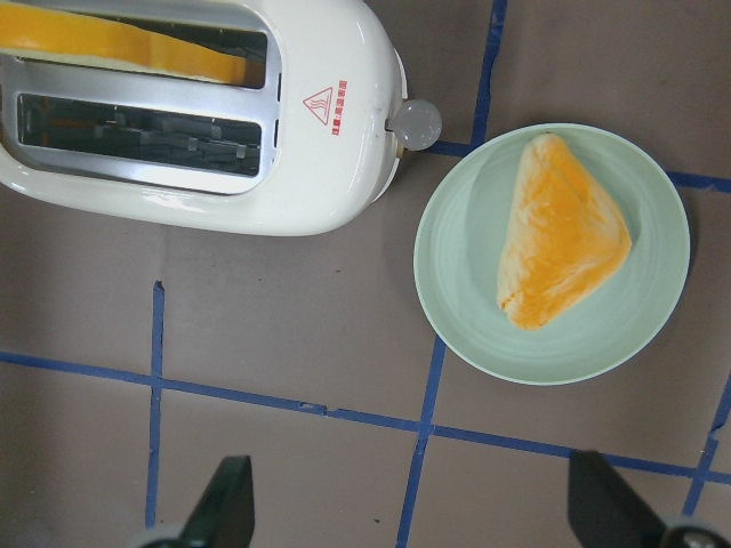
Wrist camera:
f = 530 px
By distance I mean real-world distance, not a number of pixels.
- Length of the straight line joining the spot at column 30, row 228 and the spot at column 546, row 83?
- I'd say 438 mm.
- Point to the toaster. Don't guess: give "NOT_FOUND" if it isn't shown.
- column 331, row 172
- I want to know how far the spot at column 320, row 57 is from the camera.
- About 246 mm.
